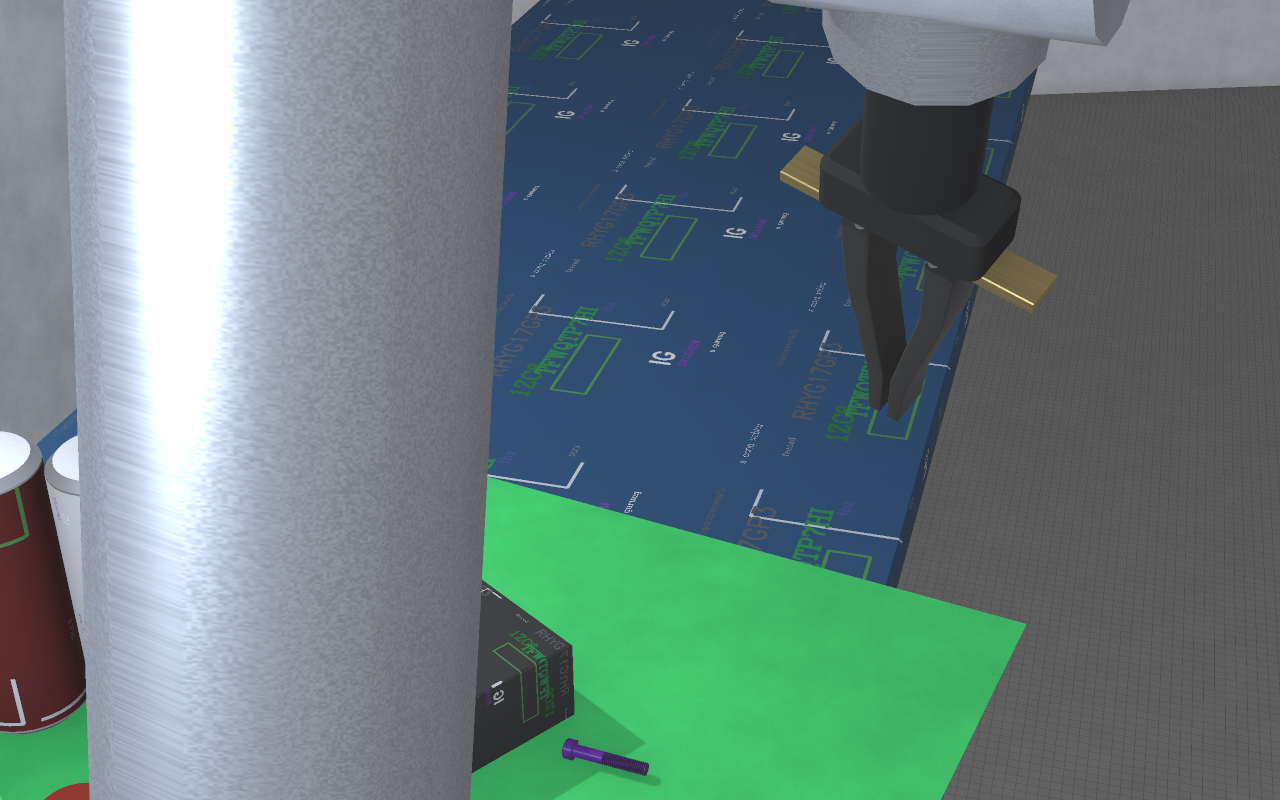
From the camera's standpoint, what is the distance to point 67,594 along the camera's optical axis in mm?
764

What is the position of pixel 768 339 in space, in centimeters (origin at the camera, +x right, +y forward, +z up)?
(8.3, 110.0, 3.9)

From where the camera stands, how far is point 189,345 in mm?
288

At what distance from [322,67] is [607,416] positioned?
74.7 cm

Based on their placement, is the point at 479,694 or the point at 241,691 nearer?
the point at 241,691

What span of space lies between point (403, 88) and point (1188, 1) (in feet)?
13.407

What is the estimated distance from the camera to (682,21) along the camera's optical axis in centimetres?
167.2

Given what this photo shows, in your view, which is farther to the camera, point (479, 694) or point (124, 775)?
point (479, 694)

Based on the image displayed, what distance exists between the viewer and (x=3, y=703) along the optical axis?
2.497 feet

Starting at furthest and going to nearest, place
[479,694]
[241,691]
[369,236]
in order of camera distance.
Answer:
1. [479,694]
2. [241,691]
3. [369,236]

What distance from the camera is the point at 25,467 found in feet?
2.373

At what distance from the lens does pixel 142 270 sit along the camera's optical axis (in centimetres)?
28.8

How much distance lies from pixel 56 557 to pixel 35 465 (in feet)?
0.155

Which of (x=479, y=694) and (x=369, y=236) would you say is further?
(x=479, y=694)

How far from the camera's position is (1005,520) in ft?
8.368

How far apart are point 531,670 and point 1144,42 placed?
145.23 inches

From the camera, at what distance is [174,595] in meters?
0.305

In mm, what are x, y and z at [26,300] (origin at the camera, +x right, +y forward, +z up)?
(-460, 1278, 75)

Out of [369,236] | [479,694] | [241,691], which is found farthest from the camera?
[479,694]

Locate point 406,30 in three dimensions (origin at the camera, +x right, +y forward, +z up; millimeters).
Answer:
(-38, 278, 60)

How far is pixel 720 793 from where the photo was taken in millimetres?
739

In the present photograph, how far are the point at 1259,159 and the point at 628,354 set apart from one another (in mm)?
3048

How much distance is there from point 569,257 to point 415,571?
0.903 meters
